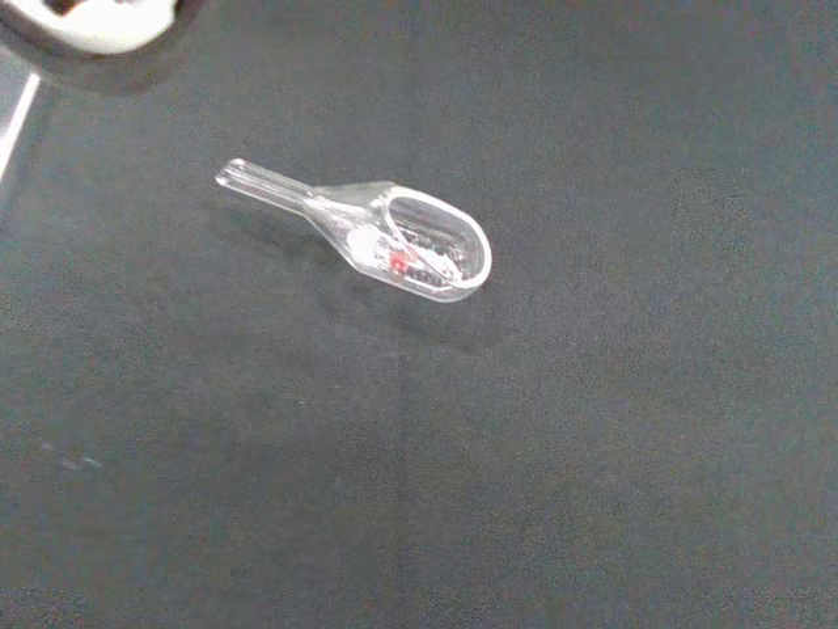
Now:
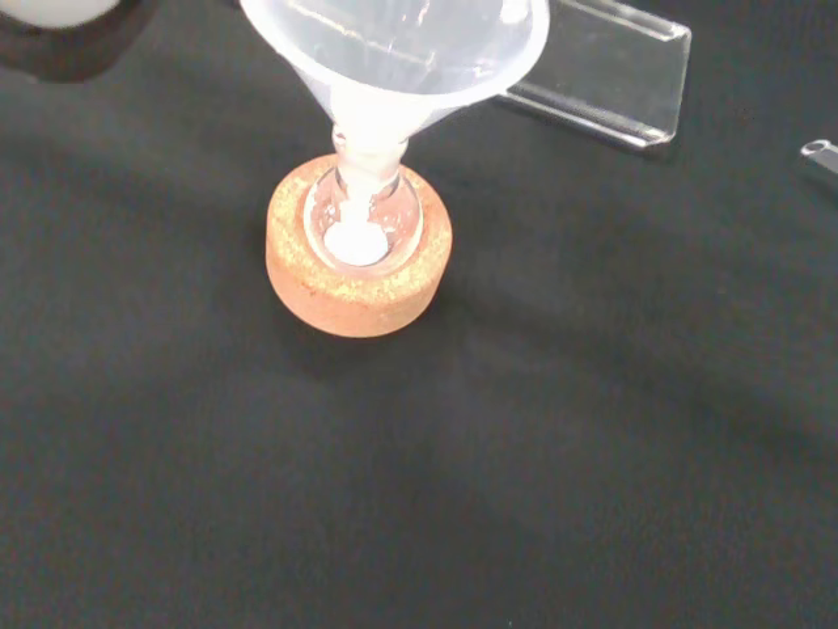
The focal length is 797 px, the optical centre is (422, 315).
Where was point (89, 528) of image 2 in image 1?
out of view
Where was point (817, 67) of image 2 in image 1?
[281, 63]
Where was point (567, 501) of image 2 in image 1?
out of view
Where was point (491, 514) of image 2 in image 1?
out of view
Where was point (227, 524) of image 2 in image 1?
out of view
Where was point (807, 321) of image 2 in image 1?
[200, 470]
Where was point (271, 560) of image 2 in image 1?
out of view
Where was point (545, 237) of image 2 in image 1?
out of view
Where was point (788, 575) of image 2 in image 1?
out of view
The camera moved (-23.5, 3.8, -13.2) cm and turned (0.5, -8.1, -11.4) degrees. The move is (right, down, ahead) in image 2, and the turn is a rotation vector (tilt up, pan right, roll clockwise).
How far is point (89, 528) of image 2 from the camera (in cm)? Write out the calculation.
Match in image 1: out of view, so can't triangulate
Estimated depth: about 28.7 cm
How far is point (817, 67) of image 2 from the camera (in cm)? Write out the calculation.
Match in image 1: (281, 63)
Lens distortion: small
With the camera's turn undone = (281, 63) rotated by (-0.5, 8.1, 11.4) degrees = (446, 62)
Shift in x = 446 - 817 = -371 px
Pixels from centre = 446 - 422 = 24 px
Depth = (focal length * move right - pixels from centre * move ahead) / shift = (797 * (-23.5) - 24 * (-13.2)) / (-371) = (-18729.5 - (-316.8)) / (-371) = -18412.7 / (-371) = 49.6 cm
